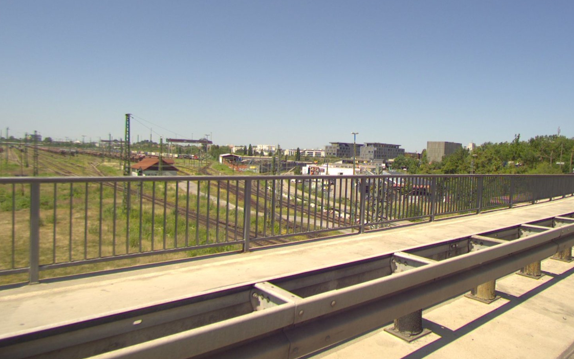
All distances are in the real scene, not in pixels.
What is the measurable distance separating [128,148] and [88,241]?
18.0 metres

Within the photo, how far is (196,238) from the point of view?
1559 inches

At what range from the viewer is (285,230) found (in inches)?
2011

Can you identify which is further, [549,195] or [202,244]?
[202,244]

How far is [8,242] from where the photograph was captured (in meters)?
40.2

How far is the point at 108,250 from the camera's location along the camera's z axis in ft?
124

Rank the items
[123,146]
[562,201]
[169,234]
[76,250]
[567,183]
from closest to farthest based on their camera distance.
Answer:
[562,201]
[567,183]
[76,250]
[169,234]
[123,146]

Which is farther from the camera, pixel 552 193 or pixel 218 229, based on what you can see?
pixel 218 229

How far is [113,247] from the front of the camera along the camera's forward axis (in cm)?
3868

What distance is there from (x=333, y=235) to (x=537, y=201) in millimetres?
35786

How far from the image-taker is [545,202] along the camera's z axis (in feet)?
42.9

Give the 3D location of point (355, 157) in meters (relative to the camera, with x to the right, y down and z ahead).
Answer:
(8.38, -2.61, 46.84)

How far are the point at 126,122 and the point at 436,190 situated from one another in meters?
54.6

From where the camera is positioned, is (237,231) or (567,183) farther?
(237,231)

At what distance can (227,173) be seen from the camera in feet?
16.6

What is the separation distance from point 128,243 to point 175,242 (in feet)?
15.1

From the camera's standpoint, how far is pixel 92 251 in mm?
37597

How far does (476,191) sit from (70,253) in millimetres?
36639

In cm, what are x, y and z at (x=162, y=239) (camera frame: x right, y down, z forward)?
(-1271, 583, 4088)

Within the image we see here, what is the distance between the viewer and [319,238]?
4795 cm

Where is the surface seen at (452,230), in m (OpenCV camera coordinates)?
(3.13, 0.92, 7.23)

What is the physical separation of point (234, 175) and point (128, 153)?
55.5 meters

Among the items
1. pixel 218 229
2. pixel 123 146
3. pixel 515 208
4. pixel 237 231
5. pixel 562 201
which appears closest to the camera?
pixel 515 208
